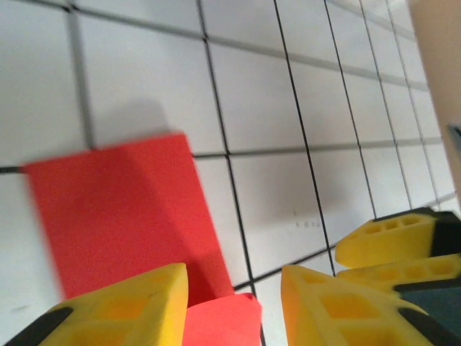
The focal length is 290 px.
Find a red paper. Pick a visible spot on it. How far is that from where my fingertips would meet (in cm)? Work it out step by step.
Where the fingertips would meet: pixel (233, 278), depth ≈ 9.4 cm
Red paper: pixel (124, 210), depth ≈ 17.3 cm
Ahead = object depth − fingertip depth = 17.3 − 9.4 = 7.9 cm
Right of the fingertips ≈ -6.5 cm
Down from the fingertips ≈ -1.2 cm
Total distance = √(ahead² + right² + down²) = √(7.9² + (-6.5)² + (-1.2)²) = 10.3 cm
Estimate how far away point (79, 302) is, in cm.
6.7
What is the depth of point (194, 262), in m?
0.19
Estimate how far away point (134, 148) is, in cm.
18.4
